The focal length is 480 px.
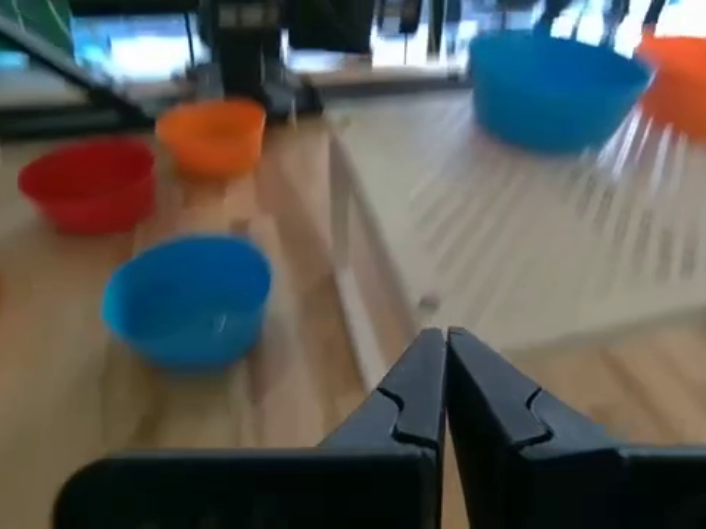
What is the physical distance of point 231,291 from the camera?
1.369 feet

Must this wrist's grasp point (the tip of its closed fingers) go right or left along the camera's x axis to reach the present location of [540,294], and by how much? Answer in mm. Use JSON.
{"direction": "right", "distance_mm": 58}

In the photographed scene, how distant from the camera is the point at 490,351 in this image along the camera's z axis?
88mm

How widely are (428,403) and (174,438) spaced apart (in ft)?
0.976

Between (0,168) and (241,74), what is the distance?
0.291 metres

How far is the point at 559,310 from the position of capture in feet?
0.623

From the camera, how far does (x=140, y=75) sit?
742 millimetres

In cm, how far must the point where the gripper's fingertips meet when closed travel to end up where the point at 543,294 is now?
10.7

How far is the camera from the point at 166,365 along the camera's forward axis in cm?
34.6

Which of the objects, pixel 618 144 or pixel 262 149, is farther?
pixel 262 149

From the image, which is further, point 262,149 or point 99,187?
point 262,149

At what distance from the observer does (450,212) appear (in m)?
0.242

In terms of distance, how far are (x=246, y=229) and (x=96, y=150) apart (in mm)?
187

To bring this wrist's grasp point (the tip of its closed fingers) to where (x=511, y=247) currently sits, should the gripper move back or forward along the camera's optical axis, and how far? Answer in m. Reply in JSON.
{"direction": "forward", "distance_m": 0.113}

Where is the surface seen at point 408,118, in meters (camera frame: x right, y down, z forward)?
(0.038, -0.099, 0.321)

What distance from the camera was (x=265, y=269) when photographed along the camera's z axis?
384mm

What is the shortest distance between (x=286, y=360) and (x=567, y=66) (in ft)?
0.969

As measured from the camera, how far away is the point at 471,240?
0.738 ft

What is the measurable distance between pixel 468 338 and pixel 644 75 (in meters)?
0.263

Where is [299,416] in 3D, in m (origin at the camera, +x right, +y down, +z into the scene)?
(-0.035, 0.103, 0.329)

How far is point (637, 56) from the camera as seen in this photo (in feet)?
0.940

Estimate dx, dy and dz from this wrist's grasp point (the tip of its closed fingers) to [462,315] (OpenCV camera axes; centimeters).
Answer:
(2.2, 0.1, 8.2)

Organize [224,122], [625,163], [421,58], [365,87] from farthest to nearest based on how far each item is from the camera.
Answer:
[421,58] → [365,87] → [224,122] → [625,163]

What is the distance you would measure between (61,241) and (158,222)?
0.278 ft

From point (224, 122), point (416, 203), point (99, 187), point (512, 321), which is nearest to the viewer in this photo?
point (512, 321)

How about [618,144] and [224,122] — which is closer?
[618,144]

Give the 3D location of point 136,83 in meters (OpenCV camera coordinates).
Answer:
(-0.308, -0.260, 0.717)
